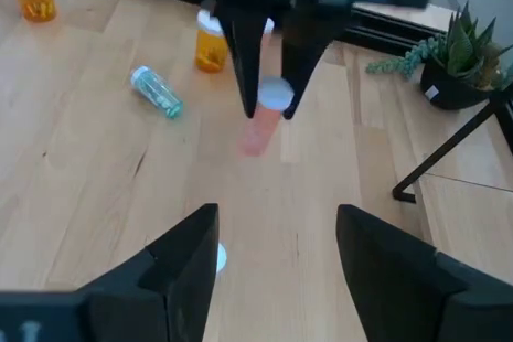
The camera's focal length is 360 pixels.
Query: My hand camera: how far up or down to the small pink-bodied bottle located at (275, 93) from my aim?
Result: 1.8 centimetres up.
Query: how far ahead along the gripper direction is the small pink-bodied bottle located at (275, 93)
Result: 13.6 centimetres.
